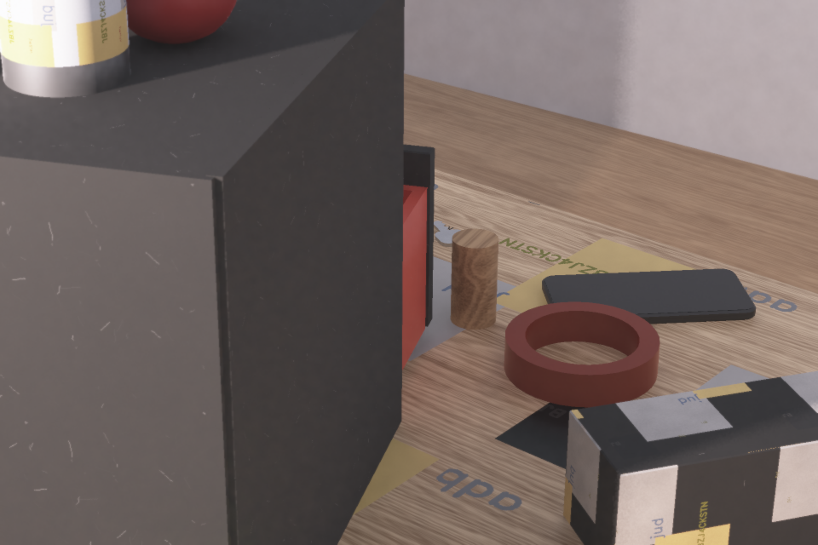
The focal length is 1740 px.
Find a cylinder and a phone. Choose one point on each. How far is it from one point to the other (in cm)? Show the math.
Cylinder: at (474, 278), depth: about 120.0 cm
Phone: at (659, 294), depth: about 125.1 cm
Gap in the image plane: about 13.5 cm
Depth gap = 125.1 - 120.0 = 5.1 cm
Distance = sqrt(gap in the image plane^2 + depth gap^2) = sqrt(13.5^2 + 5.1^2) = 14.4 cm
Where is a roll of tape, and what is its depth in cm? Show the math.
Position in the image: (581, 377)
Edges: (504, 350), (658, 359)
Apparent size = sqrt((658 - 504)^2 + (359 - 350)^2) = 154 px
Physical size: about 10.1 cm
Depth = focal length * physical size / apparent size = 1740 * 10.1 / 154 = 114.1 cm
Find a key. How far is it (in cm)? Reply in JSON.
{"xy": [444, 234], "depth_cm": 135.2}
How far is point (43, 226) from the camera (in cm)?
75.3
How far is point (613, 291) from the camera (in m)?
1.25
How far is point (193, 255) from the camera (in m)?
0.74
